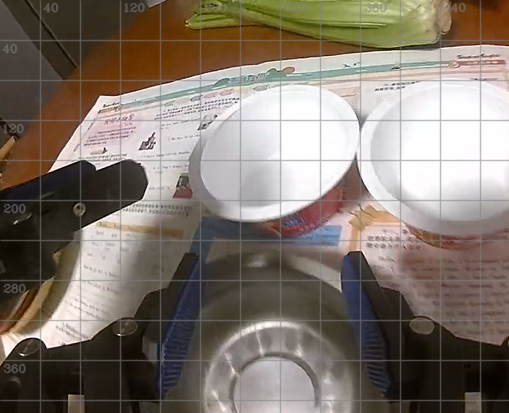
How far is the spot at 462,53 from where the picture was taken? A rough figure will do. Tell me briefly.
Depth: 25 cm.
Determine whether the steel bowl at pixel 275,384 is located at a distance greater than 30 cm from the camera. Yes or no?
no
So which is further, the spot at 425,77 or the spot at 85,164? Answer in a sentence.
That would be the spot at 425,77.
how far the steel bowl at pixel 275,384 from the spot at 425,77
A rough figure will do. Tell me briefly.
26 cm or so.
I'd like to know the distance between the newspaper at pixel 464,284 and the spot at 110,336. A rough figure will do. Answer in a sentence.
It comes to 17 cm.
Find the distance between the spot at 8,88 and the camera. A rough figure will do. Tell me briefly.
About 93 cm from the camera.
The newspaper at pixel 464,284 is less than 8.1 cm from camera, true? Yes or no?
no
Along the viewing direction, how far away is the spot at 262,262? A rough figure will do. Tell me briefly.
Roughly 17 cm.
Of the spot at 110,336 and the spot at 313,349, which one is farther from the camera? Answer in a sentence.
The spot at 313,349 is more distant.
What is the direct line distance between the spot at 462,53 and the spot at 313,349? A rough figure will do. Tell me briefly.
Around 28 cm, point to point.
